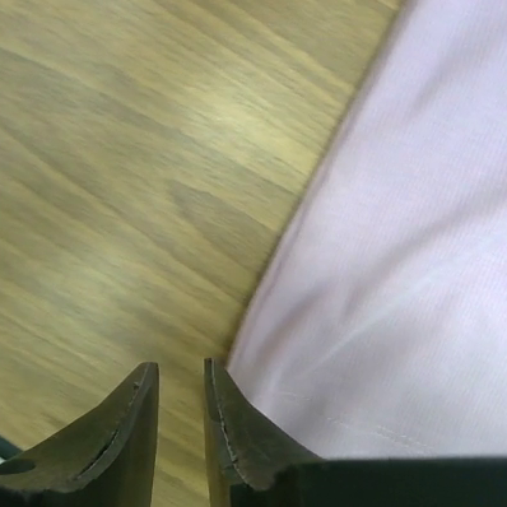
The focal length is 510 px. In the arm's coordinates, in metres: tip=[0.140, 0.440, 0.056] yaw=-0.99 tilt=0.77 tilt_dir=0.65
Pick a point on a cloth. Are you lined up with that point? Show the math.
Cloth: at (422, 321)
Going straight down, the gripper lands at: (188, 355)
Offset right in the image ≈ 0.079 m
Offset up in the image ≈ 0.011 m
Image right, in the arm's axes = (cos(yaw), sin(yaw)) = (cos(-0.99), sin(-0.99)) = (0.549, -0.836)
Image up, in the arm's axes = (-sin(yaw), cos(yaw)) = (0.836, 0.549)
Move = offset right × image right + offset up × image up = 0.079 × (0.549, -0.836) + 0.011 × (0.836, 0.549) = (0.053, -0.060) m
New position = tip + move = (0.140, 0.440) + (0.053, -0.060) = (0.193, 0.380) m
Length of the move = √(0.053² + (-0.060)²) = 0.080 m
Lined up (within 0.02 m)? 0.080 ≥ 0.02, so no
